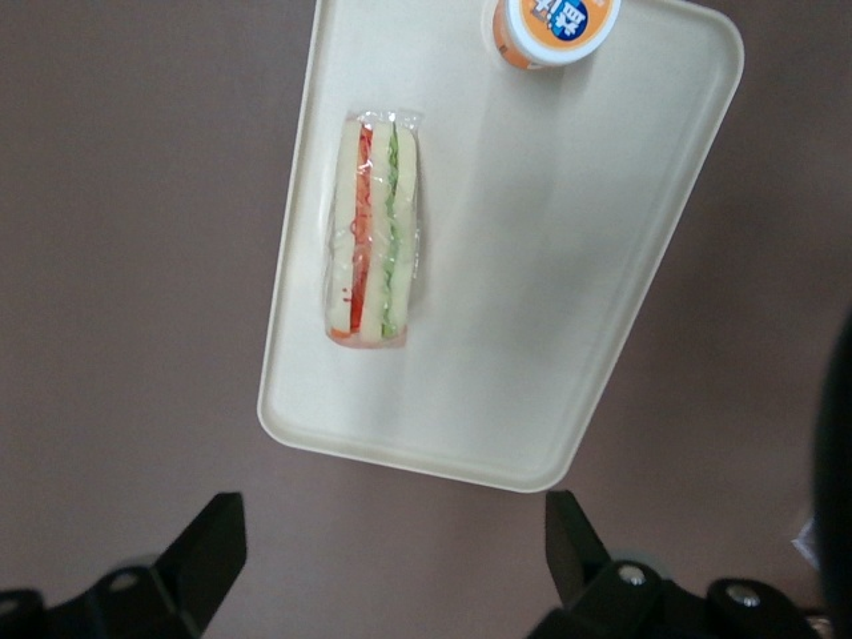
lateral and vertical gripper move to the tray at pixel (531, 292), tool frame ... Right by 0.083 meters / up by 0.044 meters
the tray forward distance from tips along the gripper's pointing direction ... 0.238 meters
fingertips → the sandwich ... 0.185 meters
